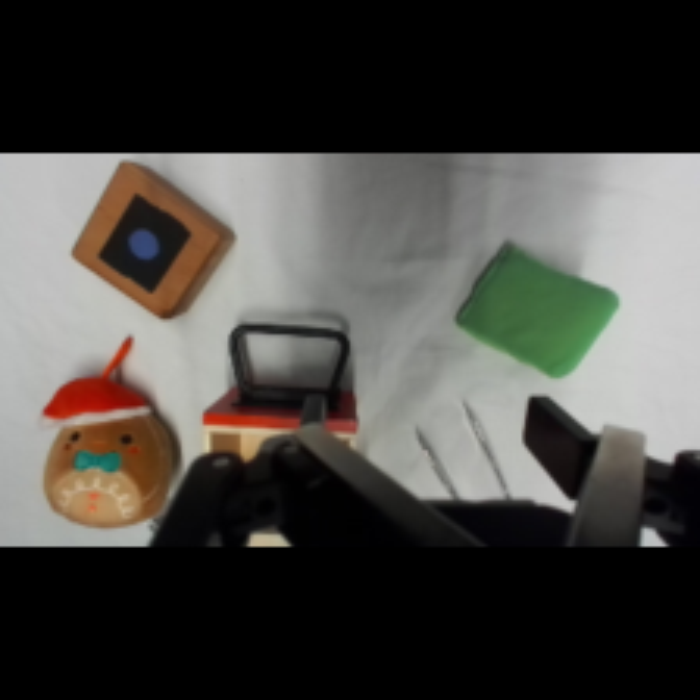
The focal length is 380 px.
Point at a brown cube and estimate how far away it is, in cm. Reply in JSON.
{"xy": [145, 235], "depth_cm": 30.4}
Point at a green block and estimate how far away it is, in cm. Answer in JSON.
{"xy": [548, 320], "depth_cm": 31.3}
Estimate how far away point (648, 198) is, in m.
0.337
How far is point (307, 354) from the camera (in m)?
0.371
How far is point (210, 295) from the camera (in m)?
0.355
